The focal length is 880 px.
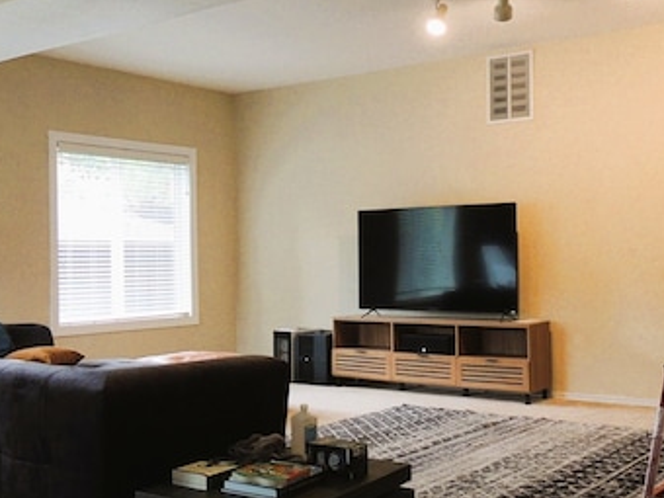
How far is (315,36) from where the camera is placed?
244 inches

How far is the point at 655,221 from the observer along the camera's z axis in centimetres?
612

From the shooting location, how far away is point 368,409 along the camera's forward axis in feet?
19.7

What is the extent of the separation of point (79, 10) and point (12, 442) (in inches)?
97.0

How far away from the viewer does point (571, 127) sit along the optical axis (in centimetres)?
647

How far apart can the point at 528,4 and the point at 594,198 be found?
1577mm

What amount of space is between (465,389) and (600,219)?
1570 millimetres

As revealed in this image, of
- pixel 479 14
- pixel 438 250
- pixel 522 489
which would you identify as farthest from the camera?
pixel 438 250

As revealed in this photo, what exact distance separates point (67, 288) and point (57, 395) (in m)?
4.20

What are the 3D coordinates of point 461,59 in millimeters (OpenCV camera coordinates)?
(1015, -1486, 6980)

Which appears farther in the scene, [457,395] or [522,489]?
[457,395]

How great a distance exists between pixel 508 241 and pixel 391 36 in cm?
172

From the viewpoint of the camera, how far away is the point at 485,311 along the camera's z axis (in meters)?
6.66

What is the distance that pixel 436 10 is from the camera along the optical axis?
5472mm

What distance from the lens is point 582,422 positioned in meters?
5.45

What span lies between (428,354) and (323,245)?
160 centimetres

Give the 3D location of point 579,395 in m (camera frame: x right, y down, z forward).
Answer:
(1.78, 1.06, 6.41)

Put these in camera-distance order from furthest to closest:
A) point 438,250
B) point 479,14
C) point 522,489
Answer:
point 438,250, point 479,14, point 522,489

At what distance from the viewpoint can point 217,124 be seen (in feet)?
26.8

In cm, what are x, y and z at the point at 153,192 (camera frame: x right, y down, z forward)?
(-155, -49, 759)

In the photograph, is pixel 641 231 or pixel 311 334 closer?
pixel 641 231

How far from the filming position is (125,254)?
7.36 metres

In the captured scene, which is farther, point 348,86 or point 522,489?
point 348,86
